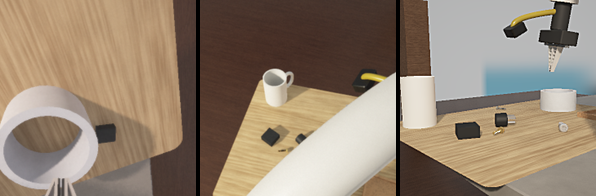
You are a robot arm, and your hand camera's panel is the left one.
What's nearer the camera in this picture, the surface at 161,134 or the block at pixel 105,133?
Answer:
the block at pixel 105,133
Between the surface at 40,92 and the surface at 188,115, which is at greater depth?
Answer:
the surface at 188,115
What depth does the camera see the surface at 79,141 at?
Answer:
approximately 21.1 centimeters
